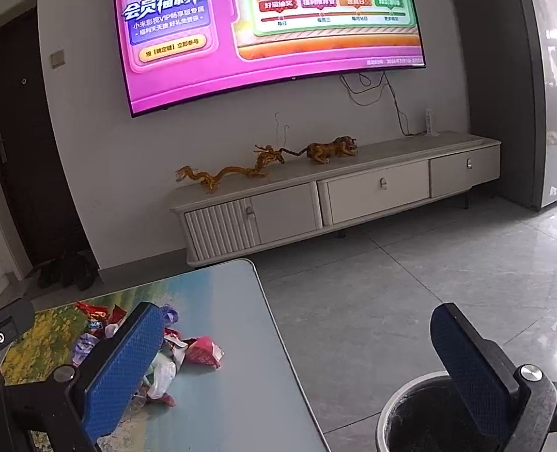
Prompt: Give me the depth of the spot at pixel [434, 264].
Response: 1.25 m

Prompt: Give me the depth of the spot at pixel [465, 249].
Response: 1.29 m

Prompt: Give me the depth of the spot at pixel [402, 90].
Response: 1.60 m

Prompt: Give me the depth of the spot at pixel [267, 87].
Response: 1.45 m

